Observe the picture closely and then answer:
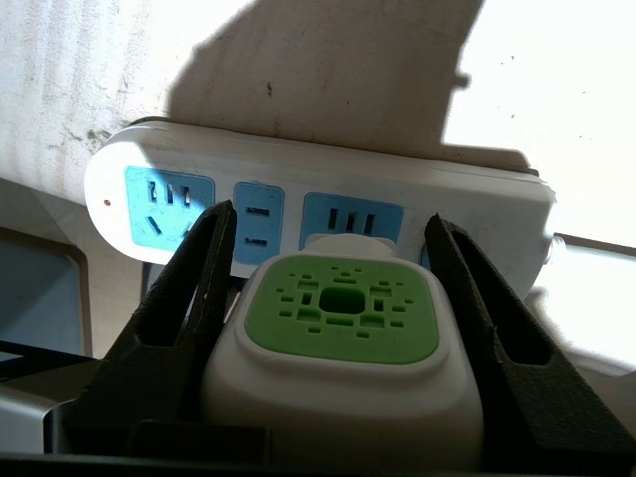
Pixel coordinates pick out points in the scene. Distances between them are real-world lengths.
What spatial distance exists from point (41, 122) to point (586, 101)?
9.32 inches

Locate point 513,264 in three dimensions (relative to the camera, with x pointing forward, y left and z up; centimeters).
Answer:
(17.3, -7.7, -1.0)

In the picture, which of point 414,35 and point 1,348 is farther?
point 1,348

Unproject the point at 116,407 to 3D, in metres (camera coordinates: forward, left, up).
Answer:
(0.063, 0.031, -0.026)

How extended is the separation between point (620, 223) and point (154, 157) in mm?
199

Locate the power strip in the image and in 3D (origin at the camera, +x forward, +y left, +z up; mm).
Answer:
[319,192], at (165, 0, 18)

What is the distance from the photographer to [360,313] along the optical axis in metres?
0.082

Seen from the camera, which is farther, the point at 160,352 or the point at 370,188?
the point at 370,188

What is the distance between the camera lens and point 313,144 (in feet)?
0.588

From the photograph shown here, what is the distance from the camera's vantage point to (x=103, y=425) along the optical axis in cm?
6.0

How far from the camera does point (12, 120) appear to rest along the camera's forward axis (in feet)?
0.650

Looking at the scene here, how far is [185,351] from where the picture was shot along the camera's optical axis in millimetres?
75

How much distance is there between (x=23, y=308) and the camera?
1.024 metres

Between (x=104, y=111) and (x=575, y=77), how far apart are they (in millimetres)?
196

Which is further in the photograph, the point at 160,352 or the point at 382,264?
the point at 382,264

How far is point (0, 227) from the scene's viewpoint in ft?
3.927

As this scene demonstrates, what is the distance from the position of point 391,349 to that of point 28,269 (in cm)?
130.1

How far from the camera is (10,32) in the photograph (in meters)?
0.179
